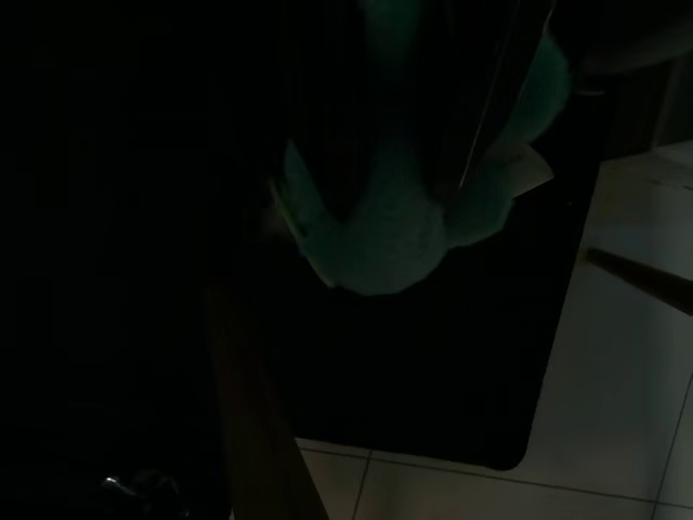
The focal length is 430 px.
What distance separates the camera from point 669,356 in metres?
0.840

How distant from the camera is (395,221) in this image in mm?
93

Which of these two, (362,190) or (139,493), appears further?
(139,493)

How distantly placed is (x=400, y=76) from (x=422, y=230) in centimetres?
3.6

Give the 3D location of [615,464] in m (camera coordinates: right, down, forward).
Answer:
(0.536, 0.396, 0.853)

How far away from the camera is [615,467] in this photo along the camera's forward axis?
855 millimetres

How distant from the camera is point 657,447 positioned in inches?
33.92

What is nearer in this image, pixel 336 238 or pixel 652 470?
pixel 336 238

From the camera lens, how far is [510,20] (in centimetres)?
6.2

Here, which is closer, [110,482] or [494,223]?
[494,223]

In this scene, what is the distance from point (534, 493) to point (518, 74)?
97.5 centimetres

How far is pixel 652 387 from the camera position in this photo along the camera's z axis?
0.841 meters

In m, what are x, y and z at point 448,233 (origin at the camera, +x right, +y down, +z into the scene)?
(0.025, -0.008, 0.107)

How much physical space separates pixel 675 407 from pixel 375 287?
1.032m

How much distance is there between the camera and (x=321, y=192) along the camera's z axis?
91 mm

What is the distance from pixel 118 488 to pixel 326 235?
0.696m

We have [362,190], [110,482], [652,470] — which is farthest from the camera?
[652,470]

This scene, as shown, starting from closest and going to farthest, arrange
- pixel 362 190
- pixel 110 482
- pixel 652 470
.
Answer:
pixel 362 190 < pixel 110 482 < pixel 652 470

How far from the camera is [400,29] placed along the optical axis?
0.219 ft

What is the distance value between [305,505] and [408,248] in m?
0.192

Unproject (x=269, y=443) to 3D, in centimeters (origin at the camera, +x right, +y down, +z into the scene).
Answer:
(-5.1, 11.5, 27.8)

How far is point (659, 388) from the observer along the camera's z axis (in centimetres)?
84.5

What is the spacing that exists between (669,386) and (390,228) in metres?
1.015
